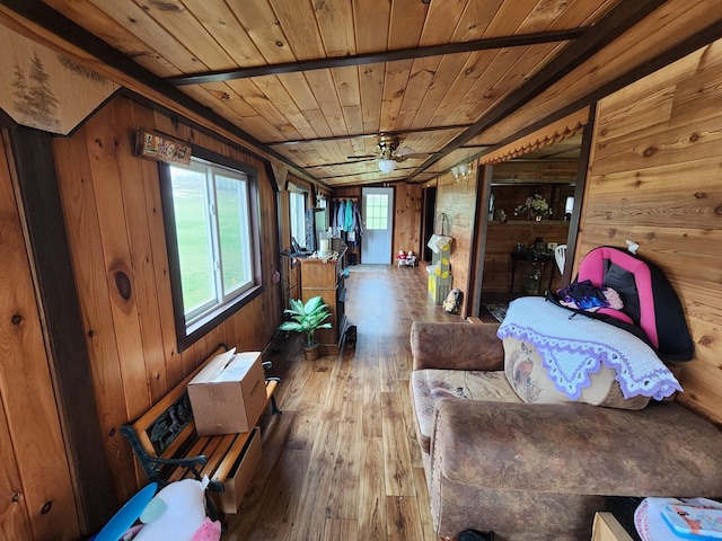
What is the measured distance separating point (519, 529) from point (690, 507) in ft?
1.76

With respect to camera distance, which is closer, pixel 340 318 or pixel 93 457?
pixel 93 457

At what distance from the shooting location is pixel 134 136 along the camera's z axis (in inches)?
49.6

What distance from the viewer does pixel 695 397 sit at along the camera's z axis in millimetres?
1052

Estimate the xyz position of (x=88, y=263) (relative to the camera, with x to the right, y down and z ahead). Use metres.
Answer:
(-0.99, -0.03, 1.04)

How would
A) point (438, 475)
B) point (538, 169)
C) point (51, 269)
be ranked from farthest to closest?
point (538, 169)
point (438, 475)
point (51, 269)

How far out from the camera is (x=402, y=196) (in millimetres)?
7383

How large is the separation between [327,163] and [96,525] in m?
3.70

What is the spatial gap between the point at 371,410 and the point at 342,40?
2206mm

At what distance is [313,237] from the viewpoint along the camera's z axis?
5164mm

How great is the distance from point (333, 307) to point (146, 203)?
6.61 ft

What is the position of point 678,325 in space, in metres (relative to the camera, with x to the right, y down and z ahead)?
(1.17, 0.20, 1.06)

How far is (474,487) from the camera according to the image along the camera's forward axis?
3.59 ft

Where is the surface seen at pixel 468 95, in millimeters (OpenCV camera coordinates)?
(650, -1058, 1731)

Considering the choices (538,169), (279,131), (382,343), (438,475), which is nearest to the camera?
(438,475)

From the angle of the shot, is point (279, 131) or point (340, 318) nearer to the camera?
point (279, 131)

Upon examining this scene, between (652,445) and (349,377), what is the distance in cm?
201

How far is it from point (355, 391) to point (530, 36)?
2.40 metres

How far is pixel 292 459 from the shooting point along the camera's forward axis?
1710mm

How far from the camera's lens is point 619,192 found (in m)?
1.38

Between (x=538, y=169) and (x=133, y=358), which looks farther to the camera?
(x=538, y=169)

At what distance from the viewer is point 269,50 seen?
1.13 metres

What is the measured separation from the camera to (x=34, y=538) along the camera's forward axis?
2.88 ft
